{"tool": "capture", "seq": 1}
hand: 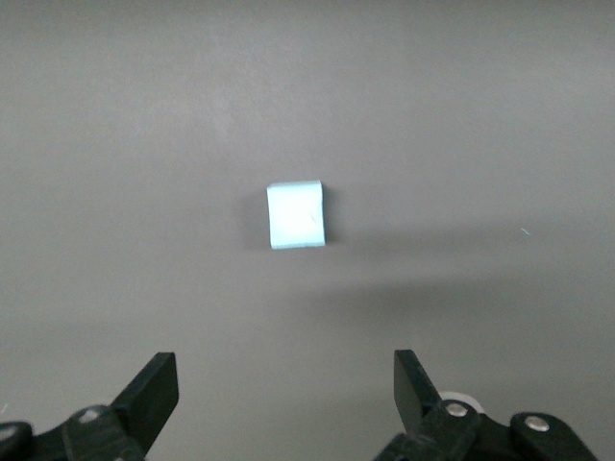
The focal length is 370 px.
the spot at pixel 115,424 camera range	100 millimetres.
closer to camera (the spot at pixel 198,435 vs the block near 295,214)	The block near 295,214.
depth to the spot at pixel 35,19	407 millimetres.
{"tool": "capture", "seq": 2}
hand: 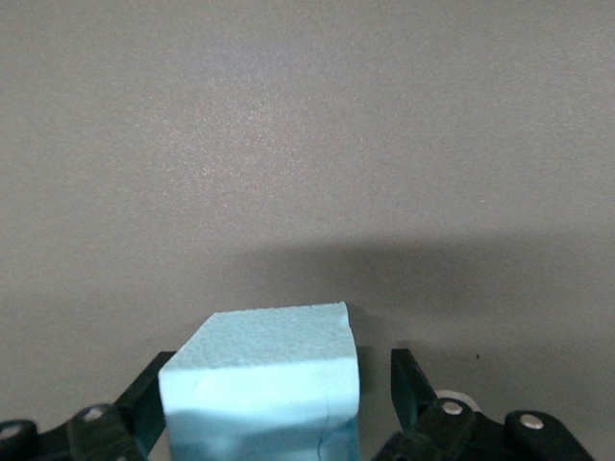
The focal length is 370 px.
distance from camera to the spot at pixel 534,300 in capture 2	151 millimetres.
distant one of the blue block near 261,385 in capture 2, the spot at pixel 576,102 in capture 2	The spot at pixel 576,102 in capture 2.
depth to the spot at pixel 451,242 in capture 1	440 millimetres.
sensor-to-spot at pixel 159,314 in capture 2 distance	157 millimetres.
